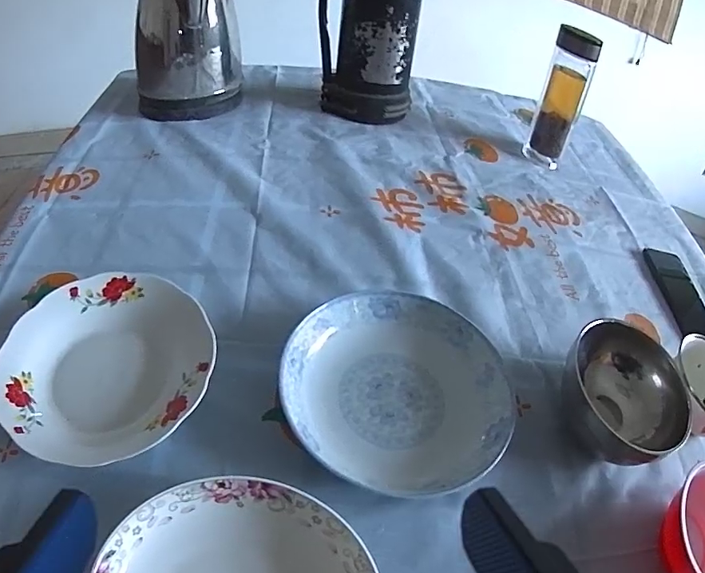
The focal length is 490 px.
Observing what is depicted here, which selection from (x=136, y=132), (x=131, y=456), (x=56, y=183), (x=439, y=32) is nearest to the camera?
(x=131, y=456)

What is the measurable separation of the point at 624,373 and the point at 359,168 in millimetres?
380

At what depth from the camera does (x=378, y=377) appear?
37.5 cm

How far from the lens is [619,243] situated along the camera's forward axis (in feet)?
1.94

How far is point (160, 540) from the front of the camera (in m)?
0.25

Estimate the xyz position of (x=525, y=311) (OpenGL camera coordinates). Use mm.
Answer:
(172, -20, -462)

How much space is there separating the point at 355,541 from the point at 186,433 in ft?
0.47

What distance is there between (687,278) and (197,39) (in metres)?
0.73

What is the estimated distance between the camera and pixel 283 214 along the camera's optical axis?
1.670ft

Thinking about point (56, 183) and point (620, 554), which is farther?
point (56, 183)

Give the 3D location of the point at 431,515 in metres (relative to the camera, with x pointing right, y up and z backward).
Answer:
(0.058, -0.154, -0.305)

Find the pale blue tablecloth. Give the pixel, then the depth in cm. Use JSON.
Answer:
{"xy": [259, 214], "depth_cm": 50.4}

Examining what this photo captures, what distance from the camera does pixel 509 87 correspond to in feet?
6.37

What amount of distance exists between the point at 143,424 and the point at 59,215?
30.5 cm

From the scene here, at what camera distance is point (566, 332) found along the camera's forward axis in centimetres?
45.4

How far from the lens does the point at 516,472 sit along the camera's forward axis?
33.9 centimetres

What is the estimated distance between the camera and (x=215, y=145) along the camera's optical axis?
600 mm

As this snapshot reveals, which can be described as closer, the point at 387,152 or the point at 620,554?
the point at 620,554
